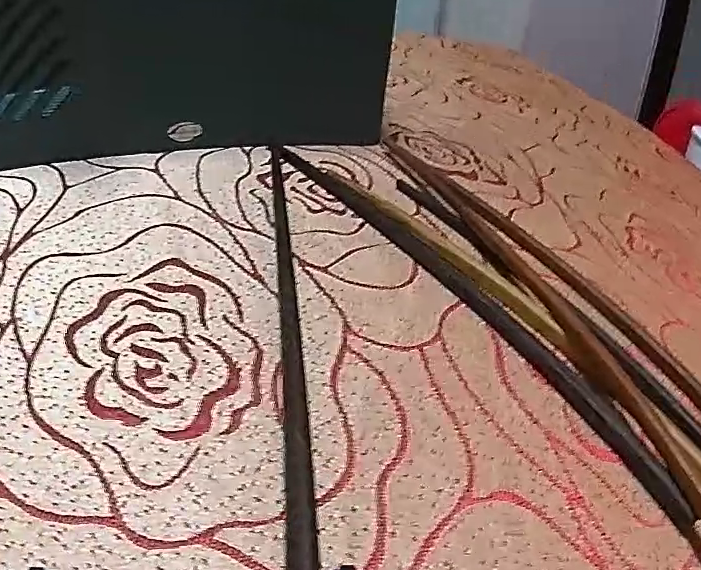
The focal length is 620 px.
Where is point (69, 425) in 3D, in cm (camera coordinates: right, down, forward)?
(-7.3, 3.5, 14.5)

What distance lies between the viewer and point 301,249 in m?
0.232

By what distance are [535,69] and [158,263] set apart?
526 mm

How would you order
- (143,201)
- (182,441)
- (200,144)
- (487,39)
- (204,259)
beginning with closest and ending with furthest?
1. (182,441)
2. (204,259)
3. (143,201)
4. (200,144)
5. (487,39)

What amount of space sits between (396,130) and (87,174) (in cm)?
17.9

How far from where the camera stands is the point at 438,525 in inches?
5.55

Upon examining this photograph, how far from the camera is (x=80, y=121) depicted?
270 mm

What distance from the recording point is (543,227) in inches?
11.33

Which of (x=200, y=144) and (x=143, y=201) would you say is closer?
(x=143, y=201)

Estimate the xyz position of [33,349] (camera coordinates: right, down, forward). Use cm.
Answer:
(-9.4, 1.7, 16.6)

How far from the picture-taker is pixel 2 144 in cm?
26.1

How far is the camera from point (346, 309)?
205mm

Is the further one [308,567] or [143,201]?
[143,201]

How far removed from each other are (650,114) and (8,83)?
123.7cm

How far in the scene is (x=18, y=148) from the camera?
266 millimetres

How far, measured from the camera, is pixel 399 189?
28.7 cm

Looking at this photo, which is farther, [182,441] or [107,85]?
[107,85]

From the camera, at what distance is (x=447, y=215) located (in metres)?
0.271

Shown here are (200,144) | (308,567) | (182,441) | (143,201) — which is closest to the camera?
(308,567)

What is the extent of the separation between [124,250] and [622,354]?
185 millimetres

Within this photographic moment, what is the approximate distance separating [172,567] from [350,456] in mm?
54

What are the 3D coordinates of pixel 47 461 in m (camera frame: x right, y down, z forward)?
(-0.074, 0.042, 0.134)

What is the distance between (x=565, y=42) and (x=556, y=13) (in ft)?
0.185
